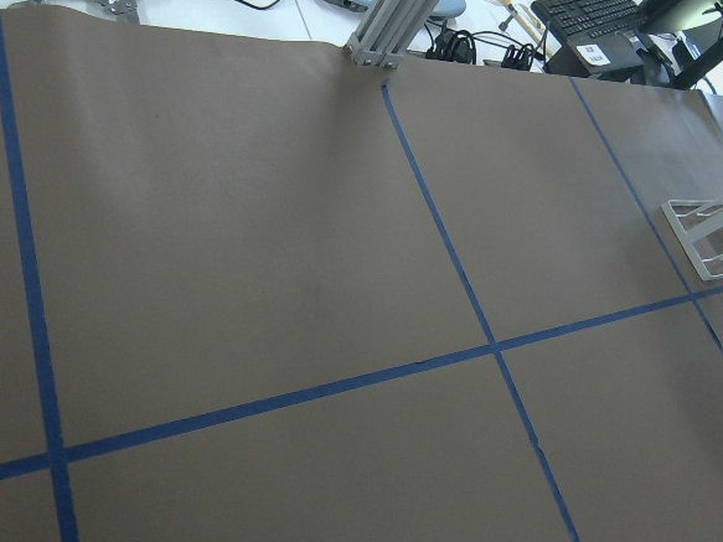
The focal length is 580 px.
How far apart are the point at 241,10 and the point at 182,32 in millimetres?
243

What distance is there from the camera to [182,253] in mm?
482

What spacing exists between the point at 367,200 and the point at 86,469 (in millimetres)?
357

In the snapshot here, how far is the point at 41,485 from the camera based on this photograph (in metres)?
0.366

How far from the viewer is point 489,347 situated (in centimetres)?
58.8

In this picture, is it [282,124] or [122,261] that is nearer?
[122,261]

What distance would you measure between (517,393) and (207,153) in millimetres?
382

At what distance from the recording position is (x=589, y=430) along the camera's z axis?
599mm

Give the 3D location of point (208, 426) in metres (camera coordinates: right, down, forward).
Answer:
(-0.113, 0.115, 0.429)

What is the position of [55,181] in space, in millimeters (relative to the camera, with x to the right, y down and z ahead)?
(-244, -71, 460)

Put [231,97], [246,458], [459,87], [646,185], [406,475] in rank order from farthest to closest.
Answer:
[646,185] → [459,87] → [231,97] → [406,475] → [246,458]

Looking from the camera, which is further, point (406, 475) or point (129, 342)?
point (406, 475)

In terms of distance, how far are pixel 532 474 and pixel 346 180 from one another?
1.121 feet

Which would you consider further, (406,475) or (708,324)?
(708,324)

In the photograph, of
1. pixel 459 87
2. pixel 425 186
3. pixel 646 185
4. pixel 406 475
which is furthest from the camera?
pixel 646 185

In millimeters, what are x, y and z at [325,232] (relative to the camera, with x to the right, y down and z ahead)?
(-35, -37, 561)

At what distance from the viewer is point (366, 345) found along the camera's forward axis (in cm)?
52.3

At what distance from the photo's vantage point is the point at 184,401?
0.429 meters

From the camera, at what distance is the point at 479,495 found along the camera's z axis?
504mm

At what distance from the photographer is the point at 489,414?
54.9 cm

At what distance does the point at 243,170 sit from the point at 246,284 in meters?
0.121

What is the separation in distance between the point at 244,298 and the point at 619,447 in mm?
422

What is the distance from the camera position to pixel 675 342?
29.00 inches
